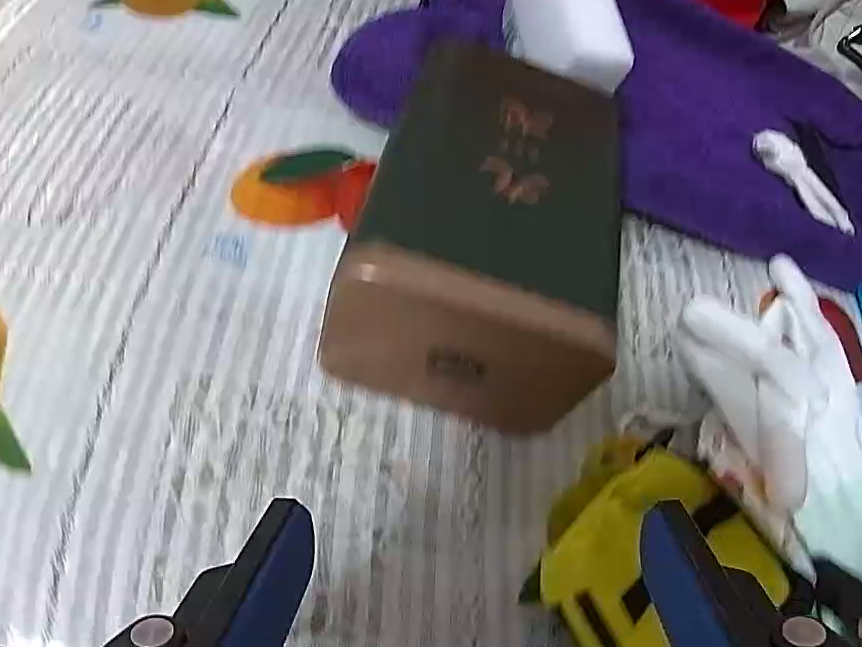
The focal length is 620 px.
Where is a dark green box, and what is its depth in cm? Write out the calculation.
Position in the image: (488, 219)
Edge pixels: (366, 197), (619, 279)
Size in pixels = √((619 - 366)² + (279 - 197)²) = 266 px
Actual size ≈ 7.5 cm
Depth = focal length · actual size / size in pixels = 620 · 7.5 / 266 = 17.5 cm
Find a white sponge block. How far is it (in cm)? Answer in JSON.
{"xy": [568, 9], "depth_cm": 23.3}
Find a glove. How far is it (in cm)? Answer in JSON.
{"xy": [778, 359], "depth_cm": 22.6}
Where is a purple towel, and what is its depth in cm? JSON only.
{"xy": [688, 99], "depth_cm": 35.4}
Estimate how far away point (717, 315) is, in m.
0.220
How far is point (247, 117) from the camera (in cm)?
24.1
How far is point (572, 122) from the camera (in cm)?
20.2
